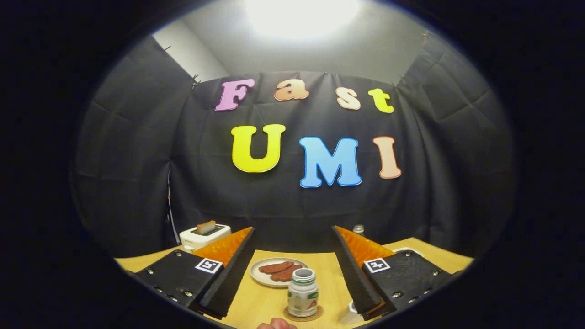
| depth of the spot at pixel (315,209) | 70.4 cm |
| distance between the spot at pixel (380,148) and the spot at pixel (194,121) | 115.1 cm |
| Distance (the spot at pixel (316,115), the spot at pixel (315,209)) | 59.3 cm |
